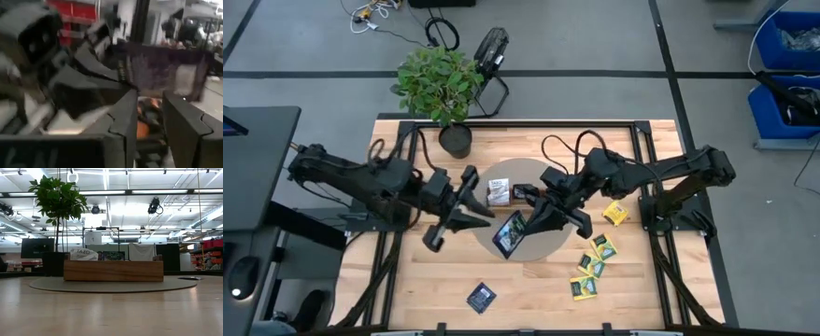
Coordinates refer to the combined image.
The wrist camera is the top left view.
**Question:** In the wrist camera image, what side-to-side and up-down translation aligns the tool tip with the packet seen at column 169, row 71?
**Answer:** Right: 1.8 cm, then up: 0.3 cm

**Question:** How deep is the packet seen at column 169, row 71 relative to the fingertips, in the gripper's pointing direction?
**Answer:** Approx. 3.8 cm

